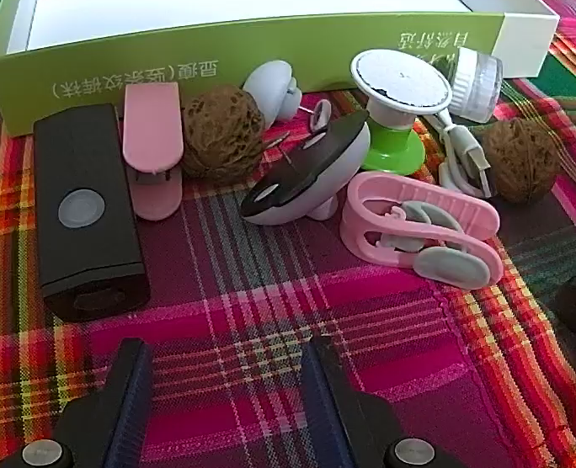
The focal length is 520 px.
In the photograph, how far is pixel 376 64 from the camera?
0.161 metres

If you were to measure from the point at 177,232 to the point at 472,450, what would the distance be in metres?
0.104

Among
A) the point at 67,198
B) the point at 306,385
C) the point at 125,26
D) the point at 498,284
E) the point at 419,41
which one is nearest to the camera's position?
the point at 306,385

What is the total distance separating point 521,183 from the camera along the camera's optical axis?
0.531ft

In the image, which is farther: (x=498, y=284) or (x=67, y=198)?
(x=498, y=284)

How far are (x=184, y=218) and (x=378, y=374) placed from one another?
75mm

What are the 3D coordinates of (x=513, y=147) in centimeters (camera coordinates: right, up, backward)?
(7.8, 2.9, -16.4)

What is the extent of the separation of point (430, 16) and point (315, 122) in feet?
0.209

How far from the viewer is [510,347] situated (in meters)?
0.138

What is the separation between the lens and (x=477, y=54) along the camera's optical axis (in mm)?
184

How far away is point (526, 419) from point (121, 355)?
10.6 cm

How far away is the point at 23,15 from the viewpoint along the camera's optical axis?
0.204 meters

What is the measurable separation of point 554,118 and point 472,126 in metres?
0.048

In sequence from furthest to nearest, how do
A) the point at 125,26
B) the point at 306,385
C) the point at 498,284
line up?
the point at 125,26 → the point at 498,284 → the point at 306,385

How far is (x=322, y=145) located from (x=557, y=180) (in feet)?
0.349

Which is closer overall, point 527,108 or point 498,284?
point 498,284

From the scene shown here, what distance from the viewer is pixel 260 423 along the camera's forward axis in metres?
0.120

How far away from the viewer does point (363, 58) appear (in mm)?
162

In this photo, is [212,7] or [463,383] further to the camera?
[212,7]

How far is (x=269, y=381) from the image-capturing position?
0.127 metres

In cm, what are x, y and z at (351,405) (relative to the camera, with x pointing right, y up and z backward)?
(1.2, -3.2, -9.3)

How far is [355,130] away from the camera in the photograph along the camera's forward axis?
0.139m

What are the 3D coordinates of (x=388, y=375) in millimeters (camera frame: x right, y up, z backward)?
(27, -37, -130)
